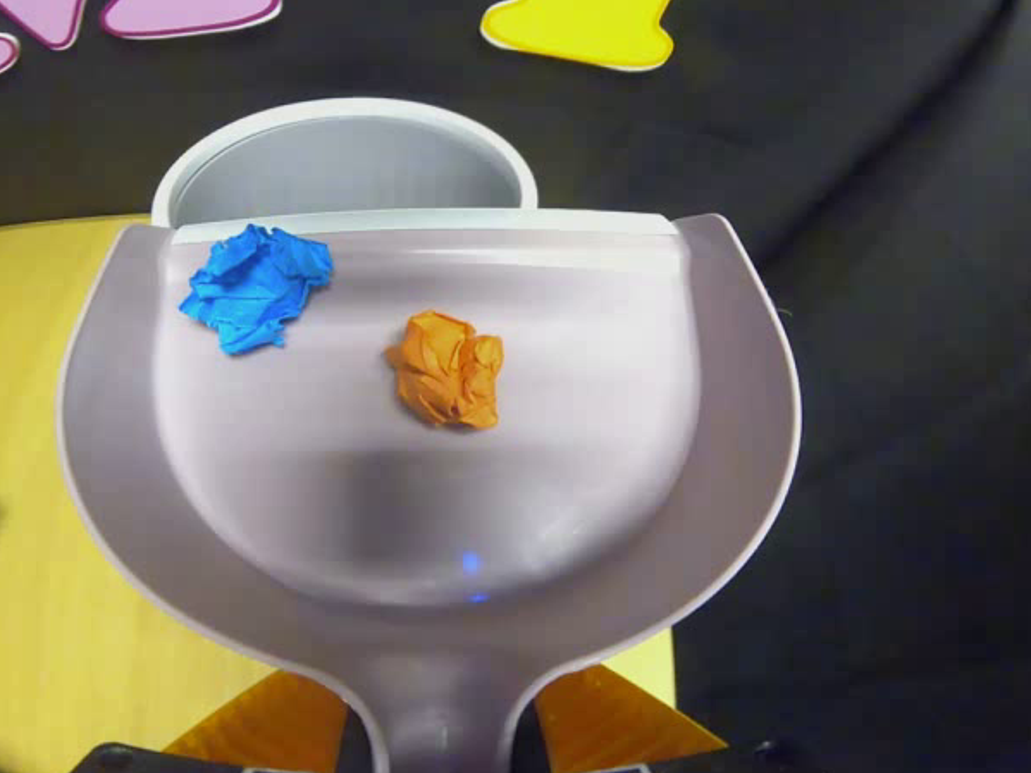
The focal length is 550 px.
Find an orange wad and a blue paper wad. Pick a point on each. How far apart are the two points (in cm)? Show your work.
Orange wad: pixel (448, 367), depth ≈ 16.5 cm
Blue paper wad: pixel (255, 288), depth ≈ 17.0 cm
Difference across the image ≈ 7.0 cm
Depth difference = 17.0 - 16.5 = 0.5 cm
Distance = sqrt(difference across the image^2 + depth difference^2) = sqrt(7.0^2 + 0.5^2) = 7.0 cm
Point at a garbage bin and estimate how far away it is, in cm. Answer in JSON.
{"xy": [343, 164], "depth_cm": 38.0}
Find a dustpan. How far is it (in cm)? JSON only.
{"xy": [436, 520], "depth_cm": 15.9}
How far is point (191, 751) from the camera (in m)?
0.075
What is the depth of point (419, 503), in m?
0.161
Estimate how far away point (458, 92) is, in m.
0.400
